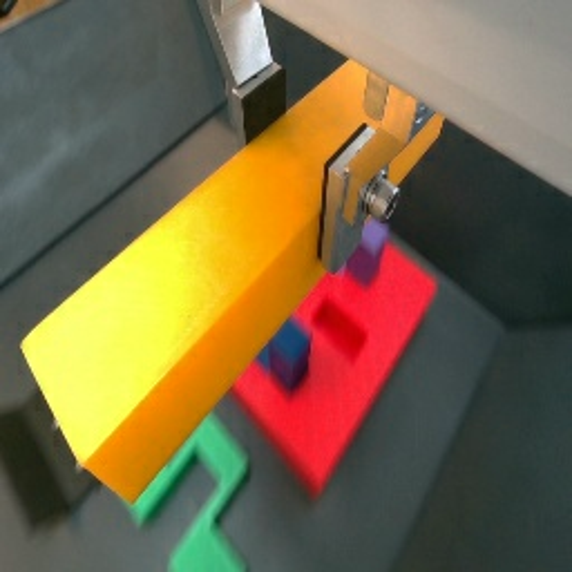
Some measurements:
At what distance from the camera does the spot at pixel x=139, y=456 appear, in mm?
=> 116 millimetres
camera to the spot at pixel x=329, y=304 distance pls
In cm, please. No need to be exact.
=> 42 centimetres
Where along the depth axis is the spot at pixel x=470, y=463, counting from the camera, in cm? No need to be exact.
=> 36 centimetres
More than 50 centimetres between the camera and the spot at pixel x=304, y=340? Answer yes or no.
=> No
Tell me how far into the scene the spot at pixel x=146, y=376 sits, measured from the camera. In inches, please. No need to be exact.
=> 4 inches
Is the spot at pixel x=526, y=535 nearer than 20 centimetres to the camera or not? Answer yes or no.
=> No
